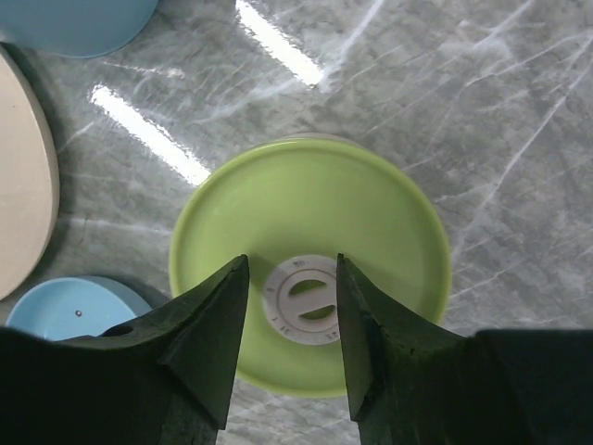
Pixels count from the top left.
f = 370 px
Query: How far ahead along the tool axis is the tall blue cup from the TCP?
[A] 0.08 m [B] 0.63 m [C] 0.32 m [D] 0.16 m
Result: A
Query: How far in the gripper's pointing direction does the blue lid lie beyond the fingertips?
[A] 0.01 m [B] 0.03 m
Result: B
Query: Relative to my gripper, is the blue lid on the left or the right?
[A] left [B] right
Result: A
Query: left/right distance from the fingertips to the tall blue cup
[A] 0.10 m right [B] 0.10 m left
Result: B
